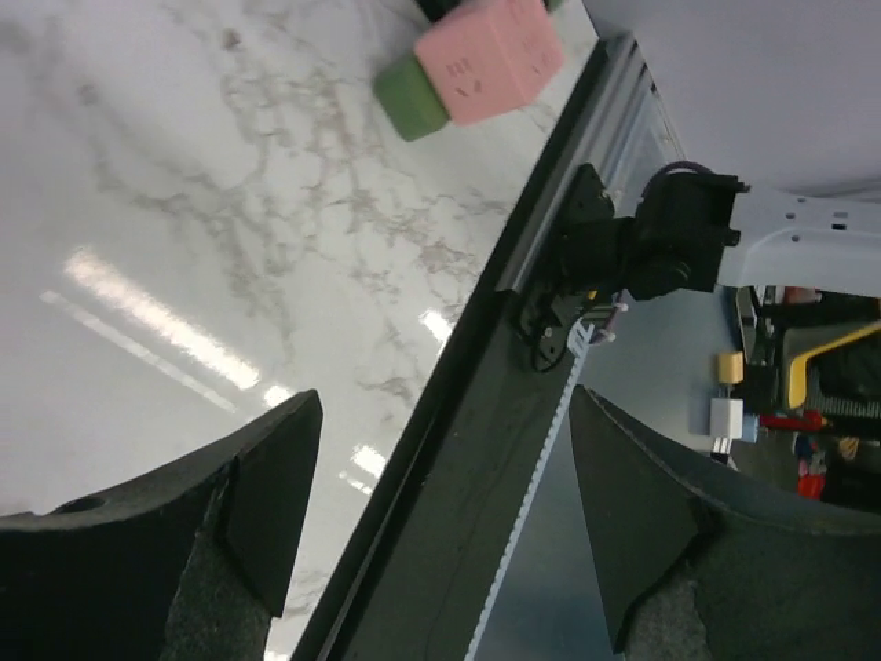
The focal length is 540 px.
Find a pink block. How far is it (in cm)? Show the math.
Position in the image: (493, 51)
Endpoints: (433, 82), (553, 27)
Size in pixels = √((553 - 433)² + (82 - 27)²) = 132 px
Actual size ≈ 8.2 cm
Depth = focal length · actual size / size in pixels = 540 · 8.2 / 132 = 33.5 cm
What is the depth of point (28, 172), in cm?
22.1
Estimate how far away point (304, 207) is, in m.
0.314
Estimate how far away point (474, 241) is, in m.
0.420
